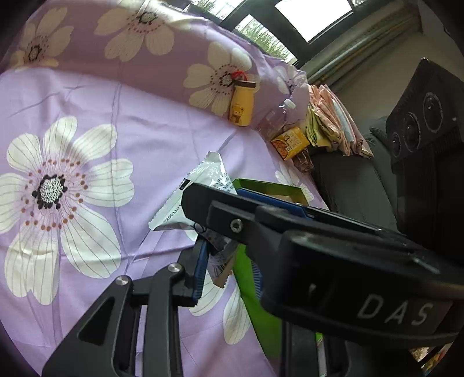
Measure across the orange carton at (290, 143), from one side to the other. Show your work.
True size: about 9.1 cm
Edge pixels: (283, 132), (298, 153)
Size in the image = sqrt((298 - 283)^2 + (153 - 132)^2) = 26 px
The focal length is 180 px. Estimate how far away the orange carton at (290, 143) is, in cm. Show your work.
Distance from the camera = focal length * true size / size in the image = 180 * 9.1 / 26 = 63.0 cm
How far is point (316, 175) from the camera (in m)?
0.798
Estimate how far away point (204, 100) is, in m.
0.452
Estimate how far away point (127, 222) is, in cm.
18.4
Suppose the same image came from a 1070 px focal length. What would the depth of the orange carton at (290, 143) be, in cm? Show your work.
Distance from the camera = focal length * true size / size in the image = 1070 * 9.1 / 26 = 374.5 cm
